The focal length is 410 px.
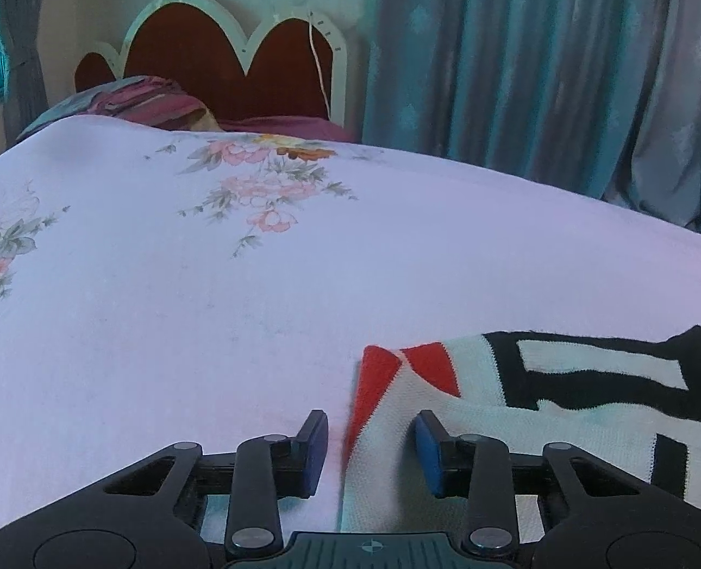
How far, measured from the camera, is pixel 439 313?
21.3cm

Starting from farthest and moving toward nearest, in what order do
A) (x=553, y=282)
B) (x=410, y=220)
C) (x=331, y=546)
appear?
(x=410, y=220), (x=553, y=282), (x=331, y=546)

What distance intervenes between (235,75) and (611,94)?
1363 mm

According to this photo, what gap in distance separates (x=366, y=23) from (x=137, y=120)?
0.818 meters

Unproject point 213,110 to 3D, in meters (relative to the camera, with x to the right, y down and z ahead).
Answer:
(-0.562, -0.721, 1.496)

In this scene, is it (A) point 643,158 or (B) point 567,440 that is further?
(A) point 643,158

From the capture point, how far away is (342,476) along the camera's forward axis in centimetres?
13.4

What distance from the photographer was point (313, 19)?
1.237 meters

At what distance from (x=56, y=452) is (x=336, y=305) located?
0.527 feet

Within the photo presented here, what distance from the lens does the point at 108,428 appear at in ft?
0.483

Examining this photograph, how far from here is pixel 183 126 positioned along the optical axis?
120.9 centimetres

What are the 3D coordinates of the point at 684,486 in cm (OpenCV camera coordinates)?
(13.8, 8.0, 10.9)

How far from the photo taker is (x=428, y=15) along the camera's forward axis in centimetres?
109.7

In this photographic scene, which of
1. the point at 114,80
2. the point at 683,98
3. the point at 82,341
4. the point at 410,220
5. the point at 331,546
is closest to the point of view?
the point at 331,546

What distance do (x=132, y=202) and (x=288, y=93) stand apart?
1288mm

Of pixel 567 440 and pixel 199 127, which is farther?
pixel 199 127

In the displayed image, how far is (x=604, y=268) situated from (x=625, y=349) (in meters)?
0.094

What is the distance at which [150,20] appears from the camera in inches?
51.91

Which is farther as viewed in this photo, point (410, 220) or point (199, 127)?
point (199, 127)

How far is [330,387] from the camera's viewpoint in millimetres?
173

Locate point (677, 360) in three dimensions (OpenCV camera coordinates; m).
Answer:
(0.190, 0.039, 0.177)

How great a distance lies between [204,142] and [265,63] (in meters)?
1.204

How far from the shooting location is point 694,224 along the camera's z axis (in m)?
1.067
